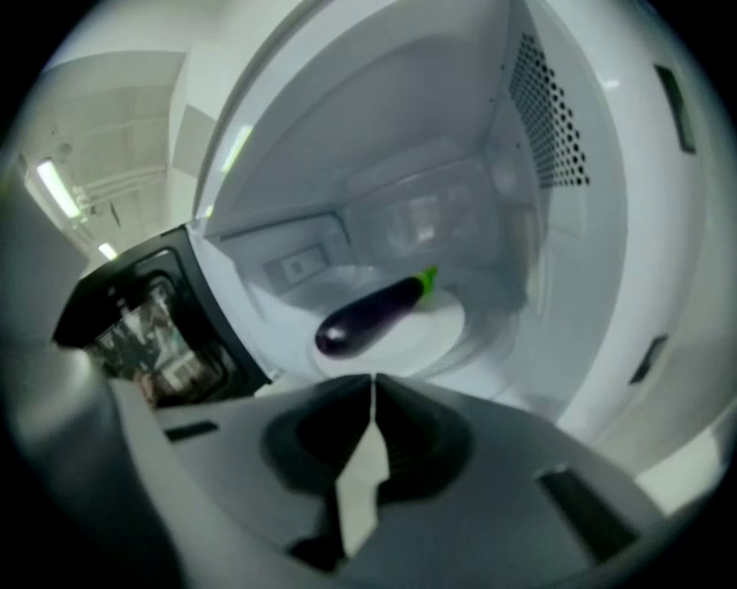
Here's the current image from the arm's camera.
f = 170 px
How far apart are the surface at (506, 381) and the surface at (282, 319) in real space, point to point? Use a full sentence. Measured in 3D, the distance from the surface at (506, 381) to the surface at (282, 319) is 10.3 inches.
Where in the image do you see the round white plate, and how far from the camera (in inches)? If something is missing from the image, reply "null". (447, 335), 5.6 inches
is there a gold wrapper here No.
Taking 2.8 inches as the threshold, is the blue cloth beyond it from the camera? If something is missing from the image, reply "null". null
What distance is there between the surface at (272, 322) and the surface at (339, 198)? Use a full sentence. The Euclidean distance from the surface at (272, 322) to the surface at (339, 198) measures 9.1 inches.
